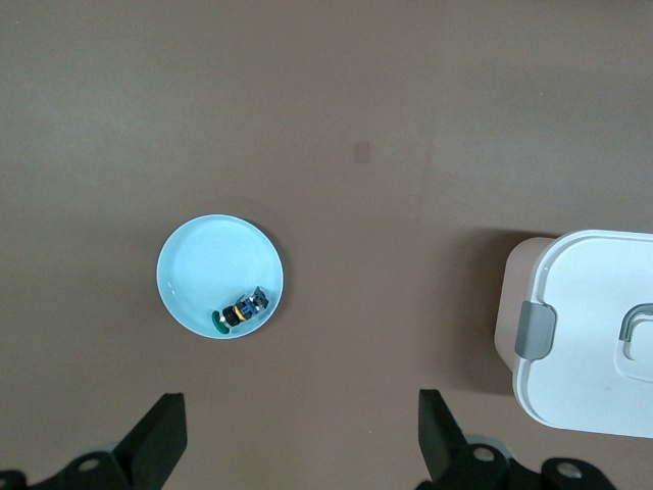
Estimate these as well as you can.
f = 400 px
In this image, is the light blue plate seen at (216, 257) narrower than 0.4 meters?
yep
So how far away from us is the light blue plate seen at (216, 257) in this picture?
approx. 0.587 meters
